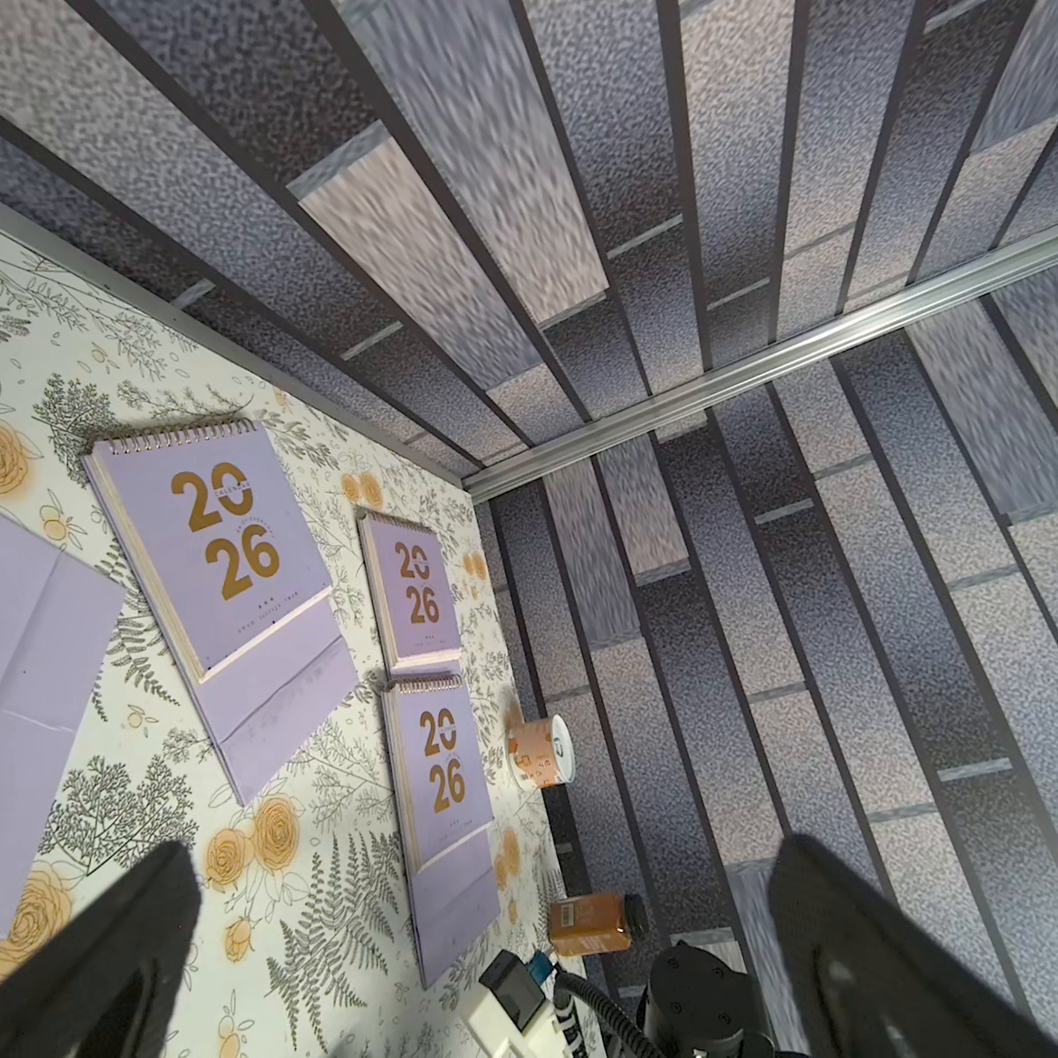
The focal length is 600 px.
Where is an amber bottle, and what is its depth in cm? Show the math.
Pixel: (592, 915)
Opposite edges: (548, 930), (647, 917)
Span in pixels = √((647 − 548)² + (930 − 917)²) = 100 px
Actual span ≈ 11.2 cm
Depth = focal length × actual span / span in pixels = 600 × 11.2 / 100 = 67.2 cm
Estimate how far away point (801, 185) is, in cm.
55.2
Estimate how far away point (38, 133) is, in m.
0.33
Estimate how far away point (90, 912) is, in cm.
7.4
